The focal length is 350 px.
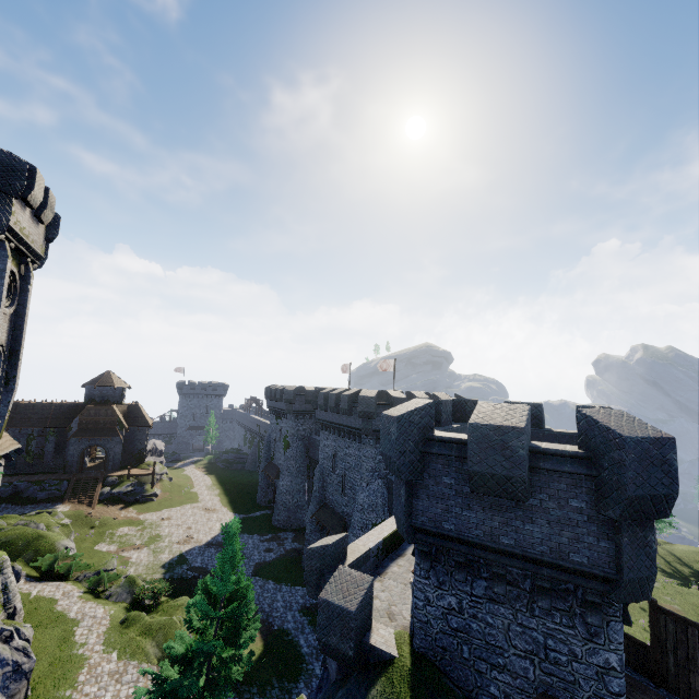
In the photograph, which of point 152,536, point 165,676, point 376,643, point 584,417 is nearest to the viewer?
point 584,417

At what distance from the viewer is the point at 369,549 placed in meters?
15.7

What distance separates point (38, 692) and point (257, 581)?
1652 cm

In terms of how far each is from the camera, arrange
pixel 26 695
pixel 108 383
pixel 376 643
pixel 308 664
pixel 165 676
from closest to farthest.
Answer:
pixel 376 643
pixel 165 676
pixel 26 695
pixel 308 664
pixel 108 383

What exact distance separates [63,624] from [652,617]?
29831mm

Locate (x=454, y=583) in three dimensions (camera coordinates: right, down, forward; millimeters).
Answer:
(2943, 6541, 9758)

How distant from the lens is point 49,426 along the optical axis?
48.5 metres

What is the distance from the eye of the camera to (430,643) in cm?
991

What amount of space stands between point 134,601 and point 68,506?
962 inches

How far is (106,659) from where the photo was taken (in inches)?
747

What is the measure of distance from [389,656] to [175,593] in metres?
26.3

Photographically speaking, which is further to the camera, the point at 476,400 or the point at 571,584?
the point at 476,400

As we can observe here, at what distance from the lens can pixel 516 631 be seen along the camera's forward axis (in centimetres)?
886

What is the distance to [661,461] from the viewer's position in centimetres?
745

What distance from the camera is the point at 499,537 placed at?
8.86 metres

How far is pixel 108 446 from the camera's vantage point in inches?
1943

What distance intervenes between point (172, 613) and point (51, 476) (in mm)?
35090

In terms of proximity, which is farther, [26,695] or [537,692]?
[26,695]

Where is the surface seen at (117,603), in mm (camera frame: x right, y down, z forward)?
(-16166, 17687, 24344)

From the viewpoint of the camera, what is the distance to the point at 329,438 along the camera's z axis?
113ft

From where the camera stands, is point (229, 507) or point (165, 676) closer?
point (165, 676)

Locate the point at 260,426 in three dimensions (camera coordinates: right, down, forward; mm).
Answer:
(-17542, 15174, 68875)

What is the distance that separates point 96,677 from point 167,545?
65.3 ft
